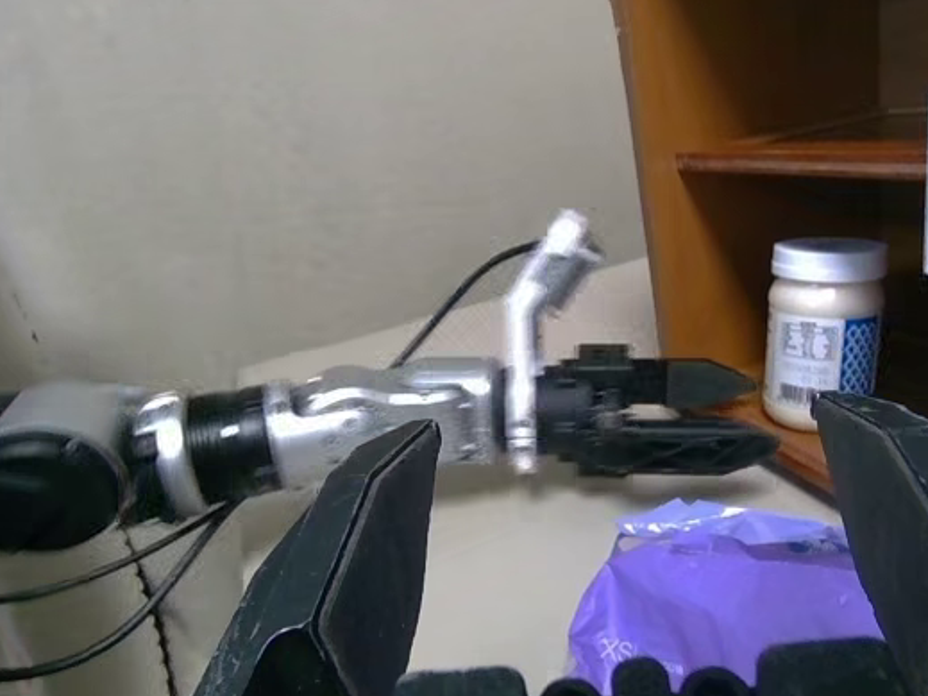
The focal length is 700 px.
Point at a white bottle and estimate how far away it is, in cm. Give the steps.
Position in the image: (826, 299)
Edges: (769, 329), (878, 339)
Apparent span = √((878 - 769)² + (339 - 329)²) = 109 px
Actual span ≈ 5.6 cm
Distance from the camera = focal length · actual span / apparent span = 700 · 5.6 / 109 = 36.0 cm
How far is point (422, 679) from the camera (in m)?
0.06
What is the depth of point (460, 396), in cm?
34.2
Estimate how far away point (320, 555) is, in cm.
7.4
